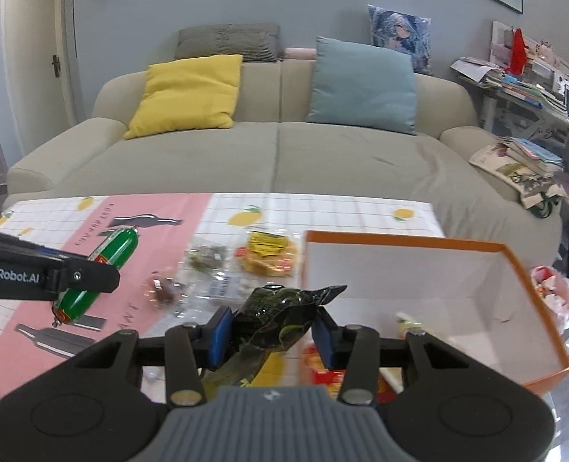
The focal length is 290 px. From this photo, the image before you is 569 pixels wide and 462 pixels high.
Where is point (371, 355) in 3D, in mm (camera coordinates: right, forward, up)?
(25, 75, -35)

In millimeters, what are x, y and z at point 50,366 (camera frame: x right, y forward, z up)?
(-321, 273, -183)

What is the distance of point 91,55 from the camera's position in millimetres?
1219

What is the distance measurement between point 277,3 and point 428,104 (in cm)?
87.4

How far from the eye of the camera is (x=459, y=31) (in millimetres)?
1091

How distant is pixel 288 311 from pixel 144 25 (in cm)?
172.6

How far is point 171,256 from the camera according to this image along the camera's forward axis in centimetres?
47.6

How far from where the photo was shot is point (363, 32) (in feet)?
3.870

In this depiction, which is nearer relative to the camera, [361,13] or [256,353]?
[256,353]

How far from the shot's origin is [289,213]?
0.593 metres

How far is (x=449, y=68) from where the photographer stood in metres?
1.222

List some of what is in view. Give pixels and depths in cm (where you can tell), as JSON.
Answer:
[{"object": "dark green crinkled snack packet", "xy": [277, 314], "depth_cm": 12.4}, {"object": "yellow packet", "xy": [270, 250], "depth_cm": 44.6}, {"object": "beige sofa", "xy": [277, 157], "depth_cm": 86.1}, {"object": "orange box", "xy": [542, 305]}, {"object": "brown sweet", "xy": [164, 288], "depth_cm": 38.5}]

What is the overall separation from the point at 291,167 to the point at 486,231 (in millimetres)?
598

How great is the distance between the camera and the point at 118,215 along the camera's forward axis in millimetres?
585

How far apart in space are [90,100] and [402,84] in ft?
5.592

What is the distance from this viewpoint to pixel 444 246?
0.340 m

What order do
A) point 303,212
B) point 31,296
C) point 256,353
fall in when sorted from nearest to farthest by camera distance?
point 31,296 < point 256,353 < point 303,212
